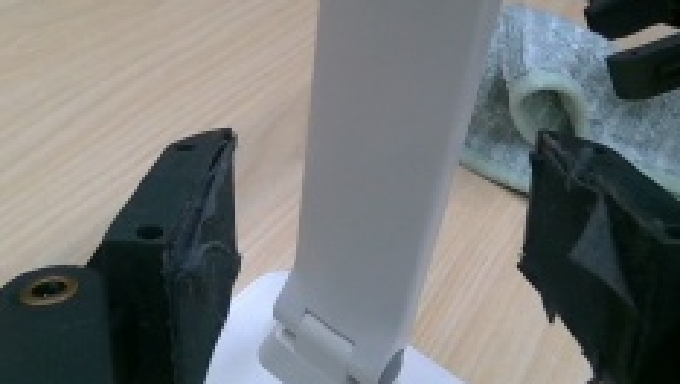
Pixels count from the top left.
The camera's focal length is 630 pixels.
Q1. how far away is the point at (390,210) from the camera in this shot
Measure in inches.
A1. 5.7 in

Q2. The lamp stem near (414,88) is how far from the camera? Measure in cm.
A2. 12.4 cm

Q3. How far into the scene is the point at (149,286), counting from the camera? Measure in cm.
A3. 7.4 cm

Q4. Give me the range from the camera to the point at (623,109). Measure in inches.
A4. 11.7 in

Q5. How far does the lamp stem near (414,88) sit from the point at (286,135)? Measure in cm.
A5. 20.4 cm

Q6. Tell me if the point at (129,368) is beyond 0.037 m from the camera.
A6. Yes

